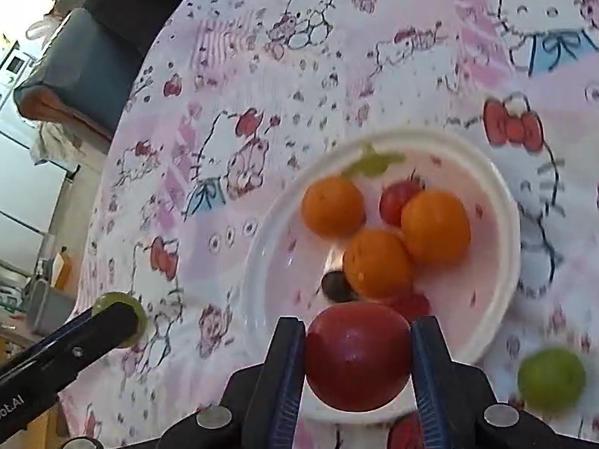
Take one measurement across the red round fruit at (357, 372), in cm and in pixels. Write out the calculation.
Actual span ≈ 3.0 cm
Edges: (357, 302), (357, 411)
Span in pixels = 411 − 302 = 109 px
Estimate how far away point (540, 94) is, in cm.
26.2
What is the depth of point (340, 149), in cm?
33.6
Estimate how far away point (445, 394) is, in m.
0.085
